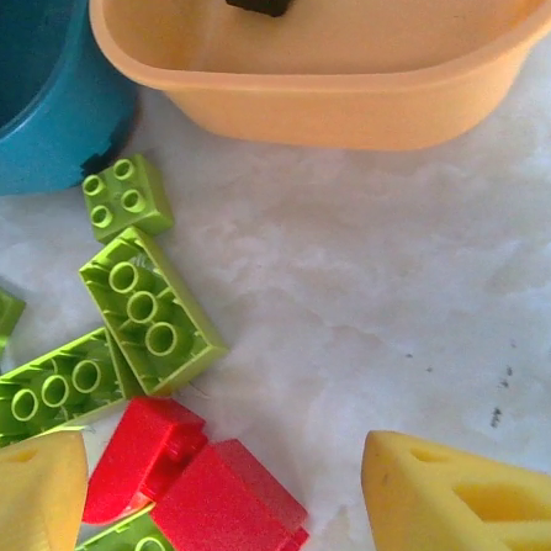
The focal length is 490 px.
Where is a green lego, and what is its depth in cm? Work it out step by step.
Location: (168, 340)
Endpoints: (112, 336), (185, 287)
Size in pixels = sqrt((185 - 112)**2 + (336 - 287)**2) = 88 px
Actual size ~ 3.5 cm
Depth = focal length * actual size / size in pixels = 490 * 3.5 / 88 = 19.5 cm
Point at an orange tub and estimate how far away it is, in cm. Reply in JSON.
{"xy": [379, 61], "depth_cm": 20.3}
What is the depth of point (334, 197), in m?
0.20
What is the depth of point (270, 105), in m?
0.16
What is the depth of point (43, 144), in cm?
19.6
